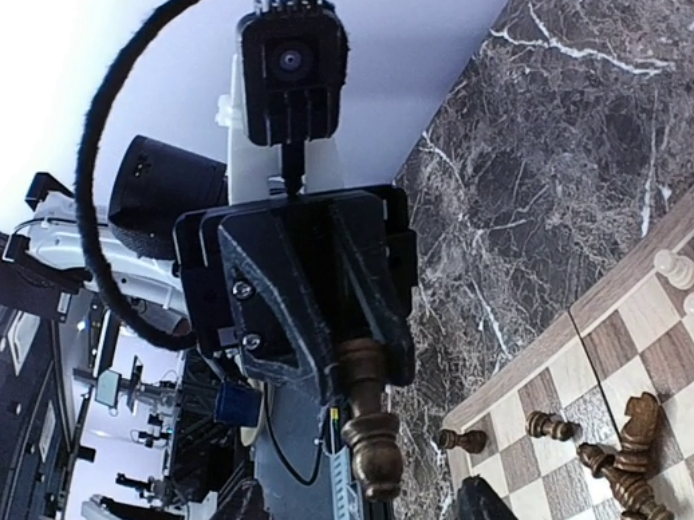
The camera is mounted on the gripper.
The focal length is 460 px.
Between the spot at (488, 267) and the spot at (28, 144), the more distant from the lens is the spot at (28, 144).
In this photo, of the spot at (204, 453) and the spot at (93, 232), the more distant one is the spot at (204, 453).
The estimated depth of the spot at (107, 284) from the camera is 13 centimeters.
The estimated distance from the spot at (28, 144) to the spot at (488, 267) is 68 centimeters.
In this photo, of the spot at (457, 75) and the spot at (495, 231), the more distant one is the spot at (457, 75).
